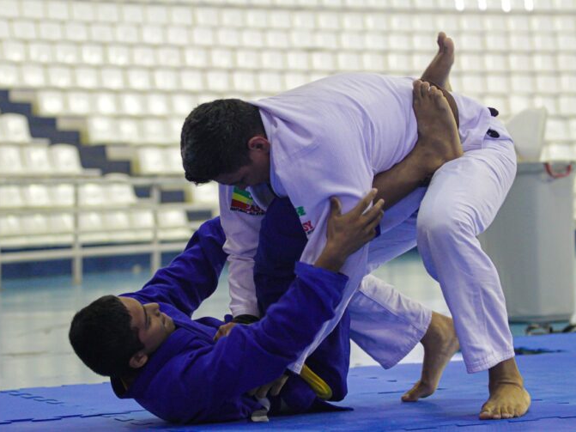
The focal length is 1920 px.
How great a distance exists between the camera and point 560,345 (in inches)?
259

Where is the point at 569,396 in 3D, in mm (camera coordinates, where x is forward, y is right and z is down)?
(4450, 651, 417)

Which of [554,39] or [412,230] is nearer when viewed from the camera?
[412,230]

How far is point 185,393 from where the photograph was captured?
154 inches

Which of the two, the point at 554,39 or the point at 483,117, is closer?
the point at 483,117

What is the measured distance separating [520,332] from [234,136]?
420 centimetres

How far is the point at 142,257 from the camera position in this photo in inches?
697

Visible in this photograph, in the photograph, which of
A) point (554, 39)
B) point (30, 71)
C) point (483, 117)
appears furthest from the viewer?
point (554, 39)

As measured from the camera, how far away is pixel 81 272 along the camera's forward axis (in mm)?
15294

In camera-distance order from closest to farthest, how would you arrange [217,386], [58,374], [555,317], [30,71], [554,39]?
[217,386]
[58,374]
[555,317]
[30,71]
[554,39]

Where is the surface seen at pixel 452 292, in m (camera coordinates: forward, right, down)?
(3.96, 0.34, 0.16)

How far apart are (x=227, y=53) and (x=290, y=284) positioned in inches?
632

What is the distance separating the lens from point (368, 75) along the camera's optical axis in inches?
171

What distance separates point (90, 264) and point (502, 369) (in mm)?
13084

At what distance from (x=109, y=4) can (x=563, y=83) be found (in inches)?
232

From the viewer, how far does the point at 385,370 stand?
19.7 feet

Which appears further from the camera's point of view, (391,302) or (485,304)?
(391,302)

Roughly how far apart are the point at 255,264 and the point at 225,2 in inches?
650

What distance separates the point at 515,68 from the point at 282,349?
1903 cm

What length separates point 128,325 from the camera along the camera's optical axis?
3.82 metres

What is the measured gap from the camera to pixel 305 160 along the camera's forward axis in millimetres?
3739

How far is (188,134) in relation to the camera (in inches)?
150

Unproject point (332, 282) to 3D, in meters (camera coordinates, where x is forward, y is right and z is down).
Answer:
(3.73, 0.09, 0.13)
